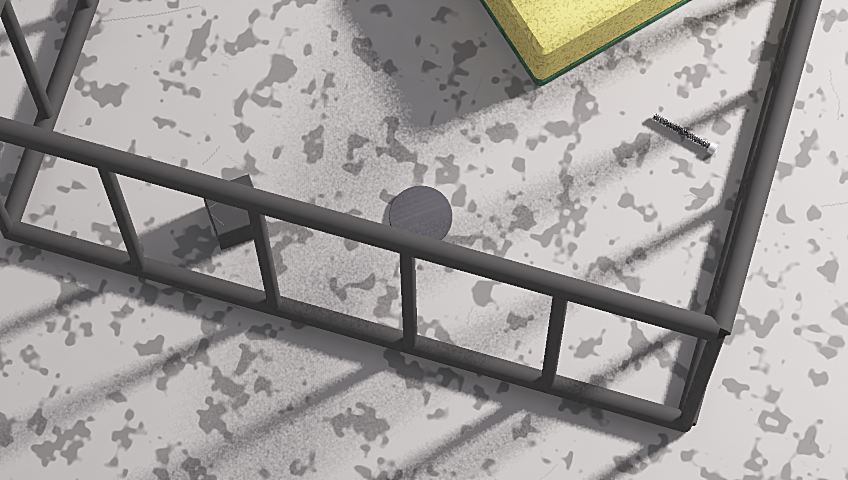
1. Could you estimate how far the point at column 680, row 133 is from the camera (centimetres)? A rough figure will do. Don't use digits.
One hundred five centimetres
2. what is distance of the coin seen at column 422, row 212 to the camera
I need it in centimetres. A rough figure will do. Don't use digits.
One hundred four centimetres
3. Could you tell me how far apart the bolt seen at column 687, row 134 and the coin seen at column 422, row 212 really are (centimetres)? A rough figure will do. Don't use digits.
Ten centimetres
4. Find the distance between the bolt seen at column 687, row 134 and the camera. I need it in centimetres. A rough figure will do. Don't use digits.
One hundred four centimetres
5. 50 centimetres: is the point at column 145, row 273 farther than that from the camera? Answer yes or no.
Yes
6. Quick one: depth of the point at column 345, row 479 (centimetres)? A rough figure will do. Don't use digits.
One hundred one centimetres
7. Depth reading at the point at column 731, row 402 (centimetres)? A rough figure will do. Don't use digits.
One hundred two centimetres
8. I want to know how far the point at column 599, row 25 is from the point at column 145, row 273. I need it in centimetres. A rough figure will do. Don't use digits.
Nineteen centimetres
